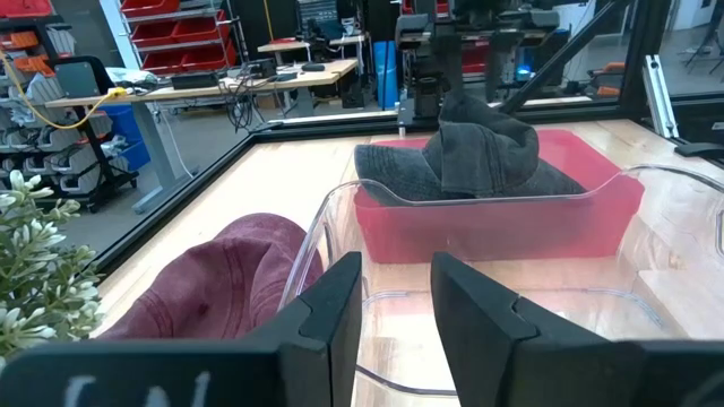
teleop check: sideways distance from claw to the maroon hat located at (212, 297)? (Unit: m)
0.137 m to the left
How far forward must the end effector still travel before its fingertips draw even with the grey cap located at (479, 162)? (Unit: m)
0.231 m
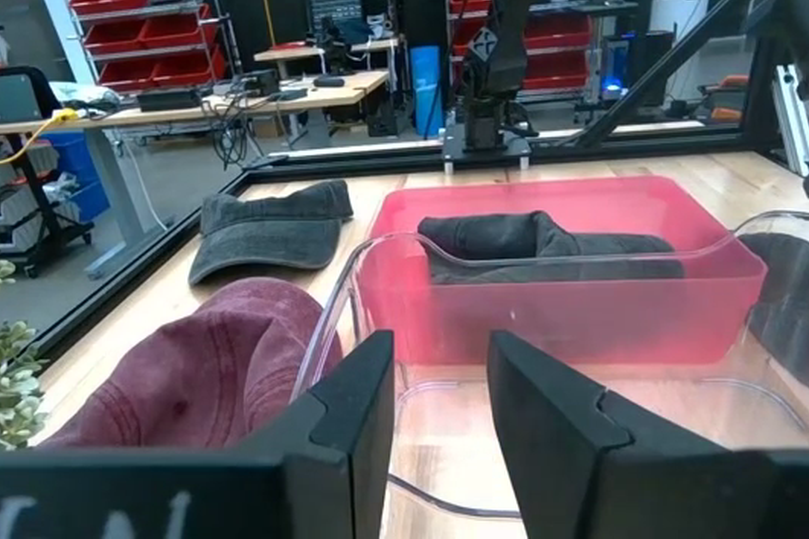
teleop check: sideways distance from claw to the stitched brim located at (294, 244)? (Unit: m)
0.116 m to the left
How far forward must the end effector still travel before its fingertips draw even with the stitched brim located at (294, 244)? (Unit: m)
0.380 m
